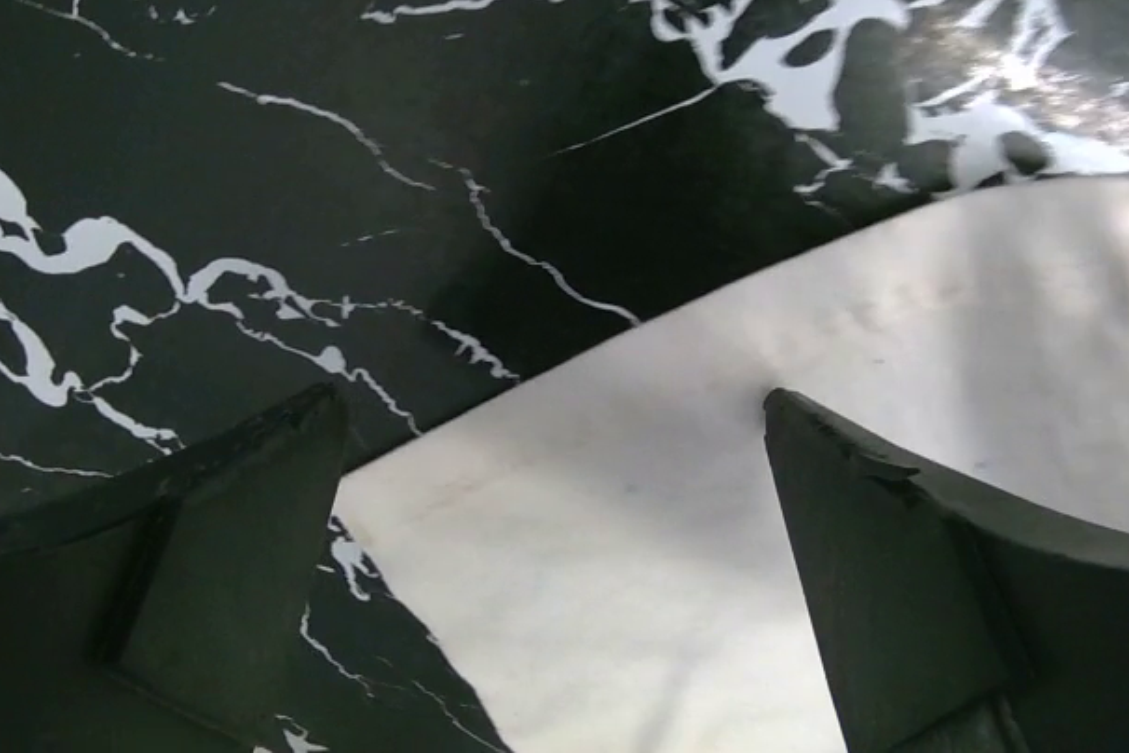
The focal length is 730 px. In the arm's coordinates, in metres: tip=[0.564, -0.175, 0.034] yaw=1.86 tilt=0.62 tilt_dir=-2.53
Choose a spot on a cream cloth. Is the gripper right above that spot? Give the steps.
Cream cloth: pixel (584, 533)
Spot straight below the gripper: (574, 380)
Error right in the picture ≈ 0.003 m
Error up in the picture ≈ -0.040 m
Picture right, in the arm's axes = (cos(yaw), sin(yaw)) = (cos(1.86), sin(1.86)) = (-0.285, 0.958)
Picture up, in the arm's axes = (-sin(yaw), cos(yaw)) = (-0.958, -0.285)
Move = error right * picture right + error up * picture up = 0.003 * (-0.285, 0.958) + (-0.040) * (-0.958, -0.285) = (0.037, 0.014) m
Target = tip + move = (0.564, -0.175) + (0.037, 0.014) = (0.601, -0.161) m
Length of the move = sqrt(0.037^2 + 0.014^2) = 0.040 m
Lined up (within 0.02 m)? 0.040 >= 0.02, so no
